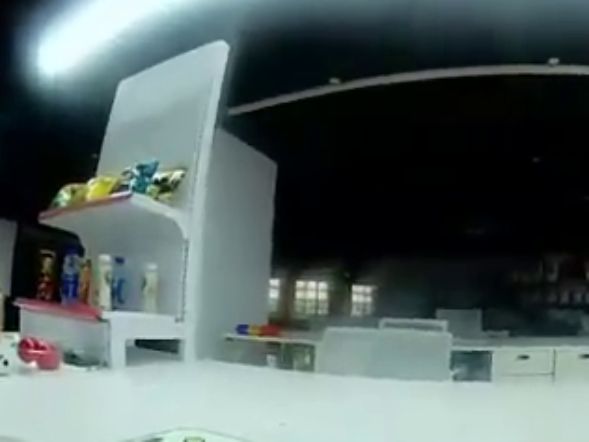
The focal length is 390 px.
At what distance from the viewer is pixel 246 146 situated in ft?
13.426

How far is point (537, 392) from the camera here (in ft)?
2.479

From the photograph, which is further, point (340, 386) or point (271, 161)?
point (271, 161)

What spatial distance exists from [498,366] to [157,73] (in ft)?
8.295

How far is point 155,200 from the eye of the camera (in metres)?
1.392

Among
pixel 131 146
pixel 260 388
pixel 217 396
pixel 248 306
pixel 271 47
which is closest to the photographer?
pixel 217 396

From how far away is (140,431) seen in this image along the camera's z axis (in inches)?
19.88

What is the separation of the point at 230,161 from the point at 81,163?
2192mm

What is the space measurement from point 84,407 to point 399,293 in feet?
12.152

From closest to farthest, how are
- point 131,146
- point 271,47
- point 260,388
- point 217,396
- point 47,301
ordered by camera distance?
point 217,396, point 260,388, point 47,301, point 131,146, point 271,47

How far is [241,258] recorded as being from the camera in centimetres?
378.9

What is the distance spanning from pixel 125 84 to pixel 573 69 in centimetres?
286.1

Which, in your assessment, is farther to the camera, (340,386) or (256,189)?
(256,189)

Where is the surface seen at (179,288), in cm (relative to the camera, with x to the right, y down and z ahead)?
(-41.8, 23.3, 136.9)

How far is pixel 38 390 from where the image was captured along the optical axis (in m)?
0.632

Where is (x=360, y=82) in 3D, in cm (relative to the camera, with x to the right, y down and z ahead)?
(48.7, -108.4, 290.7)

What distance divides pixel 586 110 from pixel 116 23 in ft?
12.663

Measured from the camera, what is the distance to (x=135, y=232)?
143.8cm

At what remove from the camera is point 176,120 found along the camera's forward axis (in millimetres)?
1600

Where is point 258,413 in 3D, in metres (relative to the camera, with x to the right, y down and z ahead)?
(-0.076, 0.358, 0.677)

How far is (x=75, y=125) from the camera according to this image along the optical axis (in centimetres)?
378.8

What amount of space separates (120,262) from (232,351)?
1.997 meters
